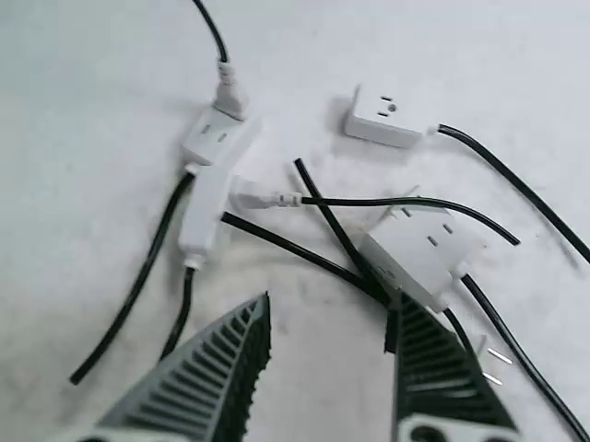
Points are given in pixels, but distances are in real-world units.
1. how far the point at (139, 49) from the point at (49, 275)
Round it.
About 14 cm.
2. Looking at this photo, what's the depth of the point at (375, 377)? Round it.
About 21 cm.
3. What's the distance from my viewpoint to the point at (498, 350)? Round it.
About 21 cm.
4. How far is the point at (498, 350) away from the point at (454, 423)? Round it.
About 16 cm.
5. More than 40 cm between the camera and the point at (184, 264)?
No.
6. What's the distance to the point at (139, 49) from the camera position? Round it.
About 25 cm.
